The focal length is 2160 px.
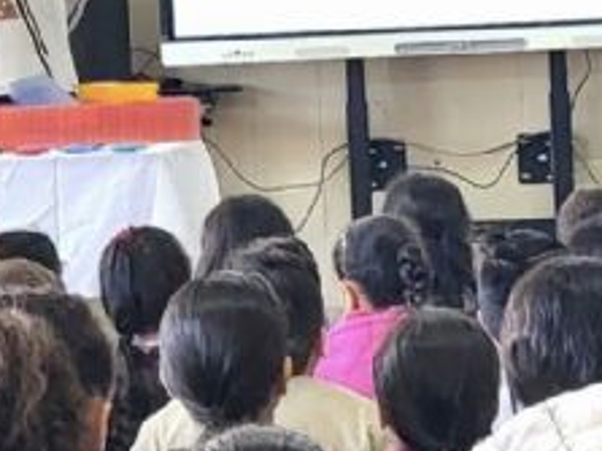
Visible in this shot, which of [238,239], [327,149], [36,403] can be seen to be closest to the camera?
[36,403]

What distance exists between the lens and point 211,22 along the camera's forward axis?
6.08 meters

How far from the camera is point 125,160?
4.14 metres

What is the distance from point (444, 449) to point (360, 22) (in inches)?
159

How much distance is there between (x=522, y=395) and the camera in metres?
2.31

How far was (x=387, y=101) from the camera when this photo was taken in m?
6.31

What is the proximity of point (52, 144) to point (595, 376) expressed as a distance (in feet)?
7.13

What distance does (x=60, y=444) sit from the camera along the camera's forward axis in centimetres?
179

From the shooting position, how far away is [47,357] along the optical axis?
6.01ft

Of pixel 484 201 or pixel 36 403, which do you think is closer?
pixel 36 403

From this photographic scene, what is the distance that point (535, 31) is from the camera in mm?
6047

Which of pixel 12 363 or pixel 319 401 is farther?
pixel 319 401

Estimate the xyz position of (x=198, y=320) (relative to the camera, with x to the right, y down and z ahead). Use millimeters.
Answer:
(-108, 99, 2272)

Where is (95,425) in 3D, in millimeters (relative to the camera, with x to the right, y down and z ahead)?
(-182, 177, 1922)

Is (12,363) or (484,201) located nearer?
(12,363)

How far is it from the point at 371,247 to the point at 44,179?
1.17 metres

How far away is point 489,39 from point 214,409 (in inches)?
152

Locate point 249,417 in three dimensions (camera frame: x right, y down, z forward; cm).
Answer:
(-5, 20, 228)

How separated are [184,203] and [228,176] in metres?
2.14

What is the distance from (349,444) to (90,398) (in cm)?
62

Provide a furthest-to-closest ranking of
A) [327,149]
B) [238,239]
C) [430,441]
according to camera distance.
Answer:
[327,149], [238,239], [430,441]

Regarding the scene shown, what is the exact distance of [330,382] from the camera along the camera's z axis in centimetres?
274

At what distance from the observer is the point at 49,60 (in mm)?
4780
